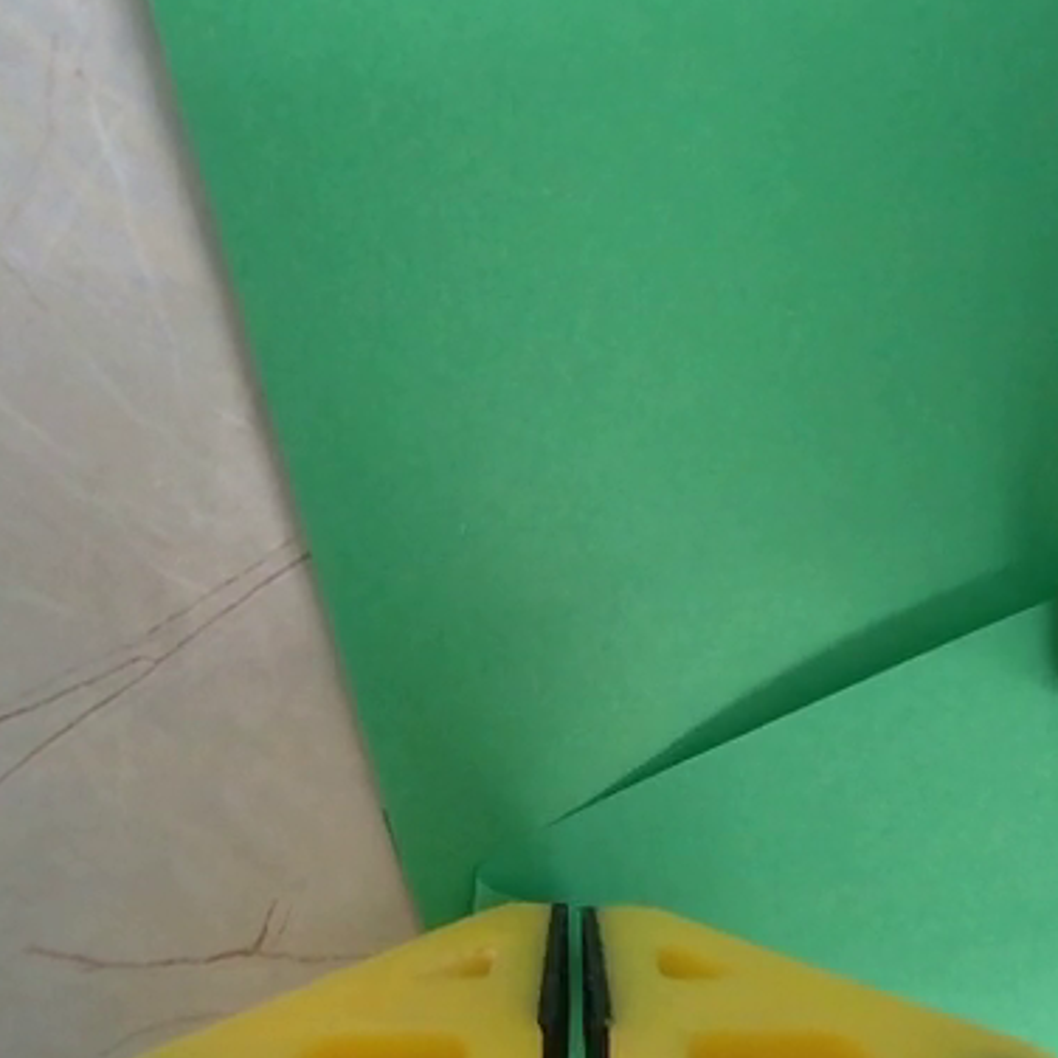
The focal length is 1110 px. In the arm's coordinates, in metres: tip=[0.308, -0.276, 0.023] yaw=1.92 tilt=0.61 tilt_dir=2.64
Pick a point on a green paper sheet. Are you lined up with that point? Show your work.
Green paper sheet: pixel (747, 257)
Where the gripper would land if lowered vertically: (554, 944)
Gap right in the image ≈ 0.017 m
Gap up in the image ≈ 0.060 m
Image right, in the arm's axes = (cos(yaw), sin(yaw)) = (cos(1.92), sin(1.92)) = (-0.342, 0.940)
Image up, in the arm's axes = (-sin(yaw), cos(yaw)) = (-0.940, -0.342)
Move = gap right * image right + gap up * image up = 0.017 * (-0.342, 0.940) + 0.060 * (-0.940, -0.342) = (-0.062, -0.005) m
New position = tip + move = (0.308, -0.276) + (-0.062, -0.005) = (0.246, -0.281) m
Distance to move = sqrt((-0.062)^2 + (-0.005)^2) = 0.062 m
Lined up (within 0.02 m)? 0.062 >= 0.02, so no
